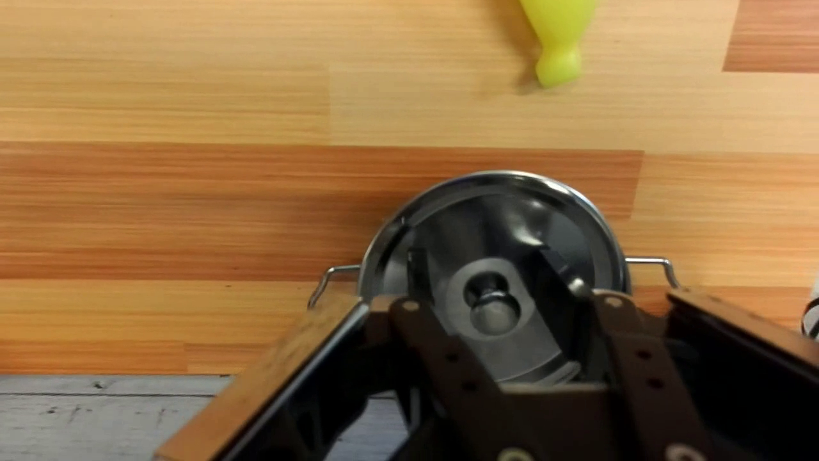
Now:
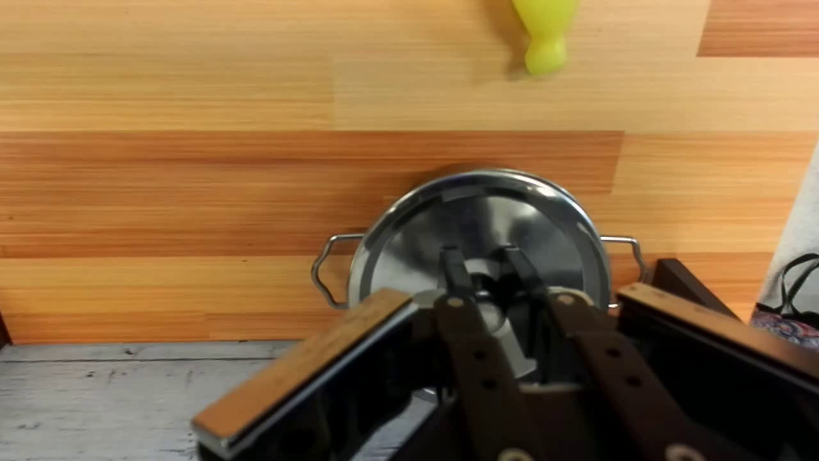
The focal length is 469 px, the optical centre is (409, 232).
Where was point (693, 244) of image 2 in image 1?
[721, 276]
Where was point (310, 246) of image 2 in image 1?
[301, 271]
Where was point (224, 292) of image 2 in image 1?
[205, 320]
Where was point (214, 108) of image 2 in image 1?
[201, 118]
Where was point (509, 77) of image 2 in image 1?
[520, 91]
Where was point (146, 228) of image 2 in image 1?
[123, 248]
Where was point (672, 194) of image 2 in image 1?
[698, 221]
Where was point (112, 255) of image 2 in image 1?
[86, 277]
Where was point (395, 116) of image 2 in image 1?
[395, 130]
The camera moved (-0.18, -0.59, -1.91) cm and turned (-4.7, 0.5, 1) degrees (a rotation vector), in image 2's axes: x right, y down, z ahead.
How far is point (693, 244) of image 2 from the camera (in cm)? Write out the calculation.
In image 1: (721, 276)
Lens distortion: small
Without the rotation = (721, 276) rotated by (4.7, -0.5, -1) degrees = (714, 232)
Disparity in x = 714 - 693 = 21 px
Pixels from centre = 714 - 409 = 305 px
Depth = (focal length * move right - pixels from centre * move ahead) / disparity = (469 * (-0.18) - 305 * (-1.91)) / 21 = (-84.42 - (-582.55)) / 21 = 498.13 / 21 = 23.7 cm
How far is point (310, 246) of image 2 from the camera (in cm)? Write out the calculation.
In image 1: (301, 271)
Lens distortion: small
Without the rotation = (301, 271) rotated by (4.7, -0.5, -1) degrees = (297, 234)
Disparity in x = 297 - 310 = -13 px
Pixels from centre = 297 - 409 = -112 px
Depth = (focal length * move right - pixels from centre * move ahead) / disparity = (469 * (-0.18) - (-112) * (-1.91)) / (-13) = (-84.42 - 213.92) / (-13) = -298.34 / (-13) = 22.9 cm
